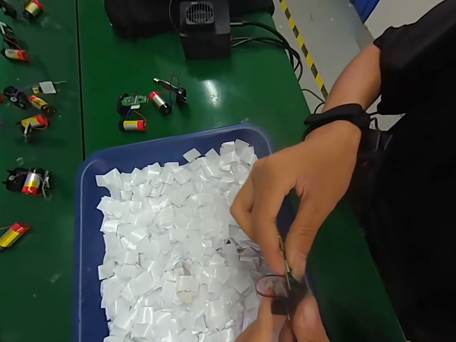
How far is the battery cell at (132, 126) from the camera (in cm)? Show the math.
Edge pixels: (118, 125), (146, 125)
Actual span ≈ 4.1 cm
Span in pixels = 146 - 118 = 28 px
Focal length ≈ 210 px
Distance = focal length * actual span / span in pixels = 210 * 4.1 / 28 = 30.7 cm
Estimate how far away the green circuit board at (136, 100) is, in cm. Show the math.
Edge pixels: (121, 101), (148, 100)
Actual span ≈ 3.9 cm
Span in pixels = sqrt((148 - 121)^2 + (101 - 100)^2) = 27 px
Distance = focal length * actual span / span in pixels = 210 * 3.9 / 27 = 30.3 cm
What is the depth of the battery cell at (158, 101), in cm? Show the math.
Edge pixels: (151, 92), (169, 113)
Actual span ≈ 4.3 cm
Span in pixels = sqrt((169 - 151)^2 + (113 - 92)^2) = 28 px
Distance = focal length * actual span / span in pixels = 210 * 4.3 / 28 = 32.2 cm
